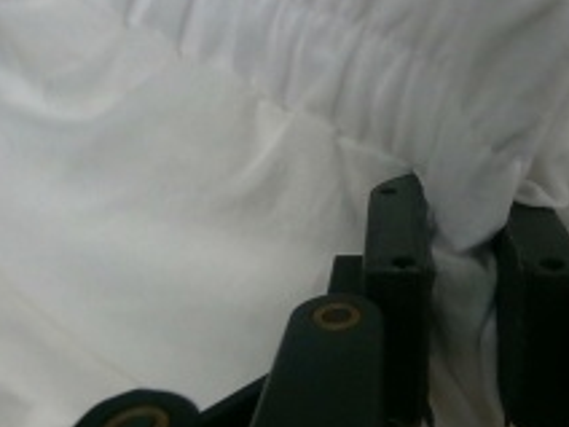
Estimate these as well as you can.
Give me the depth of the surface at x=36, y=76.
The surface at x=36, y=76 appears at a camera distance of 166 mm.

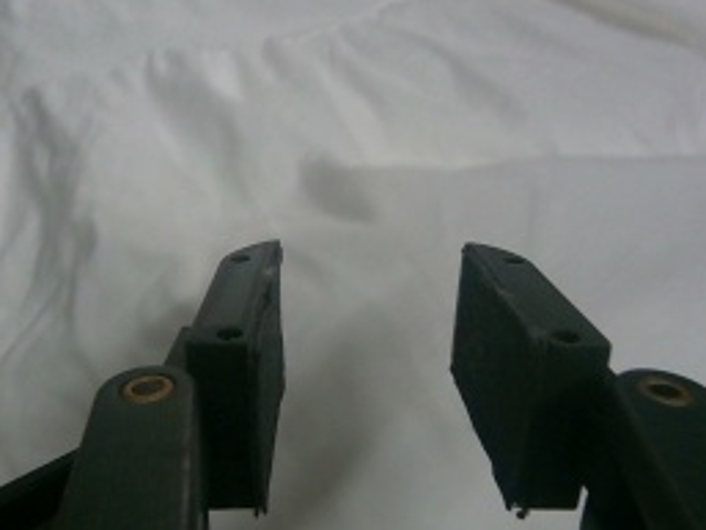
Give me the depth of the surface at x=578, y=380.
The surface at x=578, y=380 appears at a camera distance of 78 mm.

